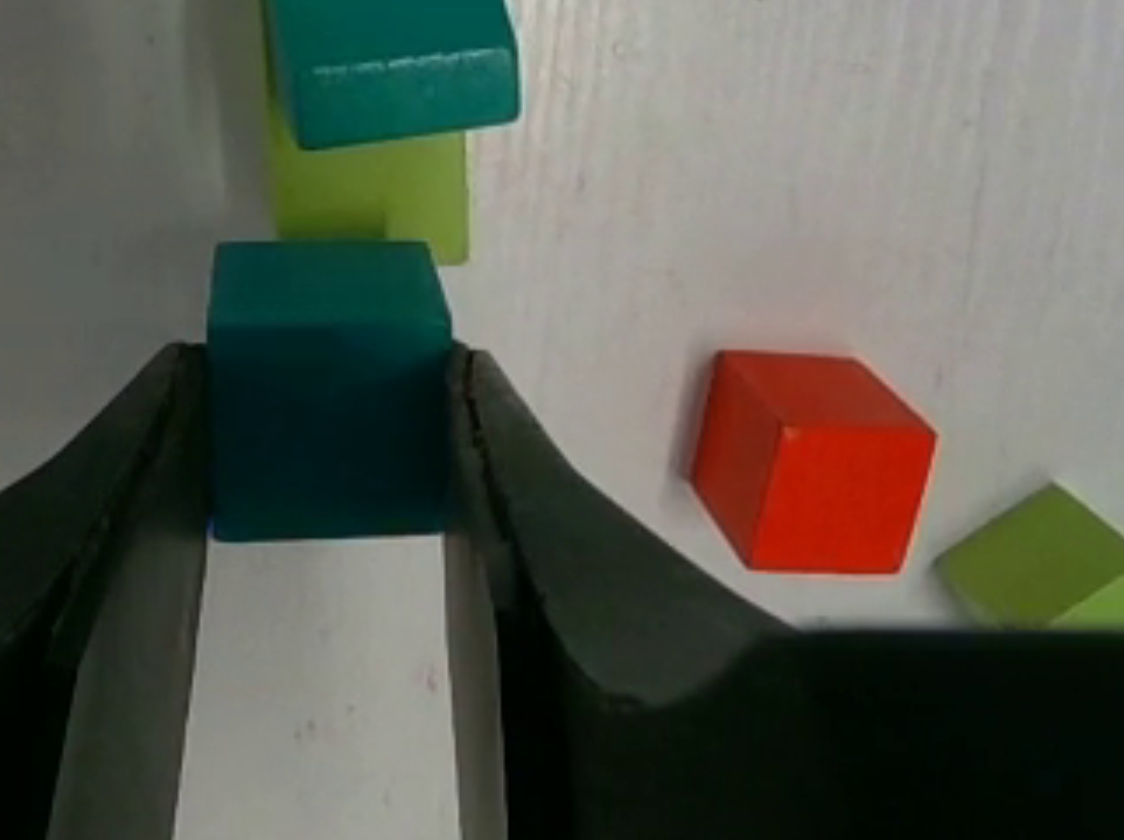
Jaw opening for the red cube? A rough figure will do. 35mm or so.
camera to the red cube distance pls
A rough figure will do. Approximately 195mm.
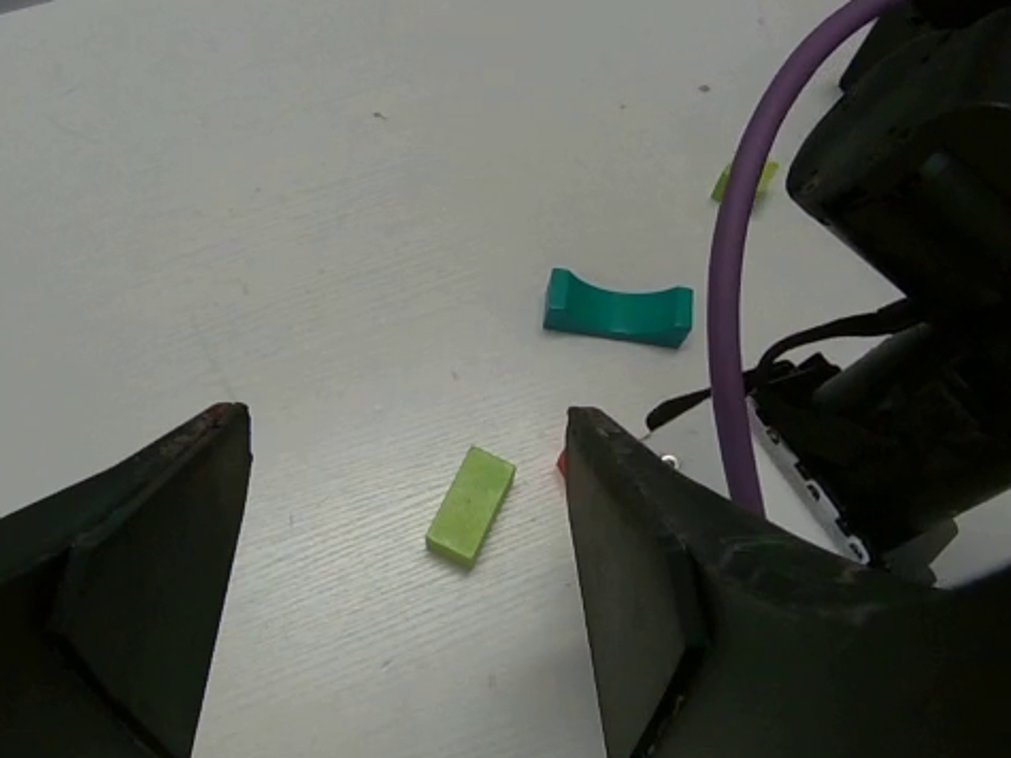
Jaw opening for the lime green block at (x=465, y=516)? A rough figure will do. 25mm or so.
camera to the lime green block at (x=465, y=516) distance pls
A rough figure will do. Approximately 387mm.
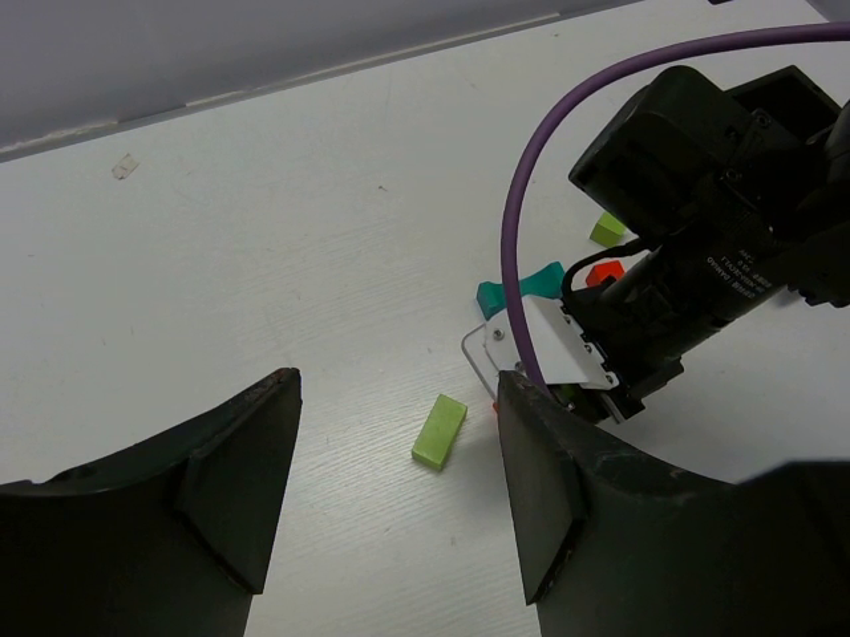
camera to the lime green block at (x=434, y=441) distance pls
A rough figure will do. Approximately 386mm.
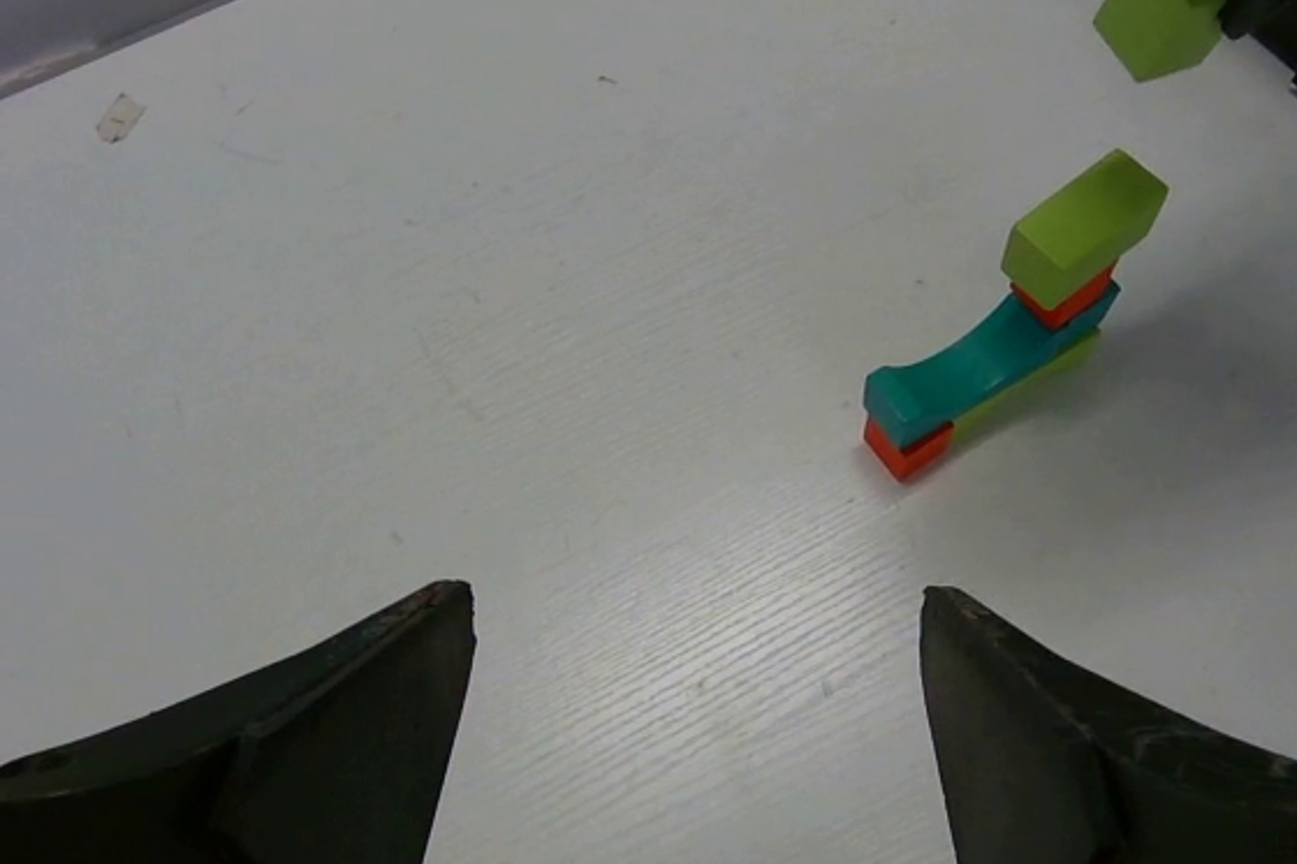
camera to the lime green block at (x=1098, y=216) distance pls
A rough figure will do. Approximately 299mm.
